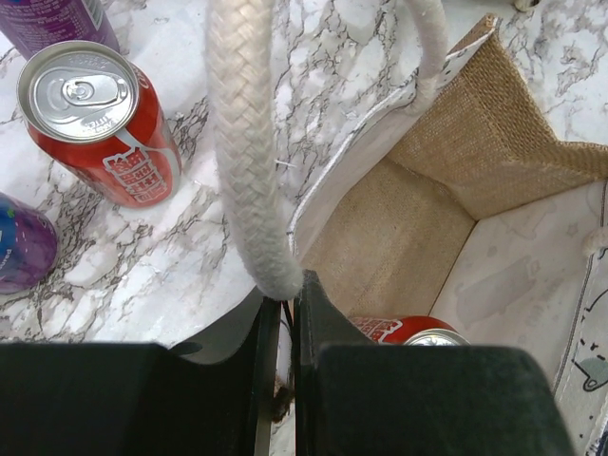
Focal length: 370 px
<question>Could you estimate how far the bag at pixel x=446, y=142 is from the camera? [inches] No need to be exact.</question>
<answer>10 inches</answer>
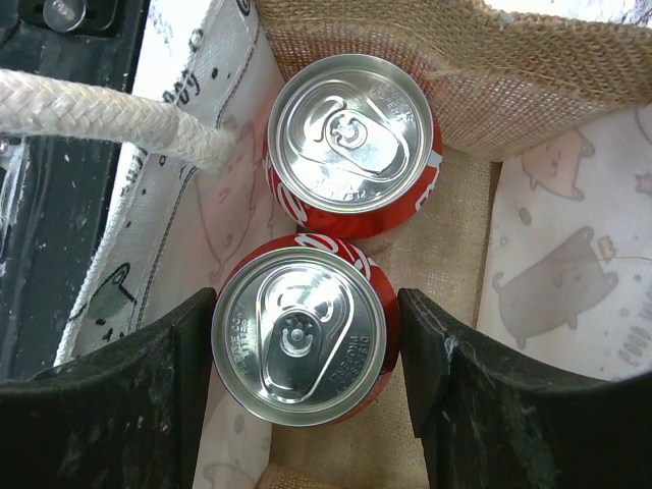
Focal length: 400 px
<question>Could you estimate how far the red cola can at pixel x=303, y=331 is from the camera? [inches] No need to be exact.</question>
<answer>5 inches</answer>
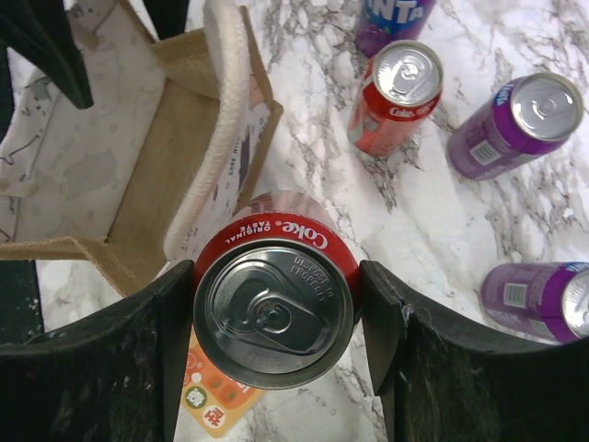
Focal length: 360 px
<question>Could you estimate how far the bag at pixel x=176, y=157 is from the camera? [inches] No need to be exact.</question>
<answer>15 inches</answer>
